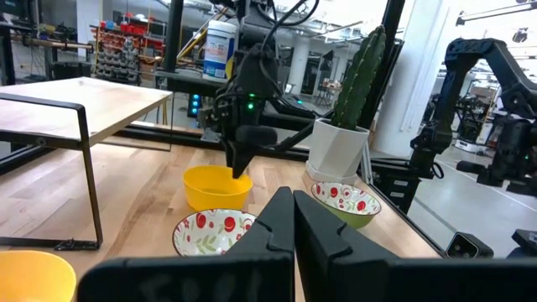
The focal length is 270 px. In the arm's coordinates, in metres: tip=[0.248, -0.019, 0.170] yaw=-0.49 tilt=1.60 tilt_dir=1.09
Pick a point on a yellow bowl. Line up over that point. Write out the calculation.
Yellow bowl: at (38, 277)
Spot straight below the gripper: below the image
Gap right in the image ~ -0.187 m
Gap up in the image ~ 0.089 m
Image right, in the arm's axes = (cos(yaw), sin(yaw)) = (cos(-0.49), sin(-0.49)) = (0.882, -0.471)
Image up, in the arm's axes = (-sin(yaw), cos(yaw)) = (0.471, 0.882)
Move = gap right * image right + gap up * image up = -0.187 * (0.882, -0.471) + 0.089 * (0.471, 0.882) = (-0.123, 0.167) m
Goal = tip + move = (0.248, -0.019) + (-0.123, 0.167) = (0.125, 0.148) m
Distance to move = sqrt((-0.123)**2 + 0.167**2) = 0.207 m
Lined up to begin with (within 0.02 m)? 0.207 >= 0.02, so no
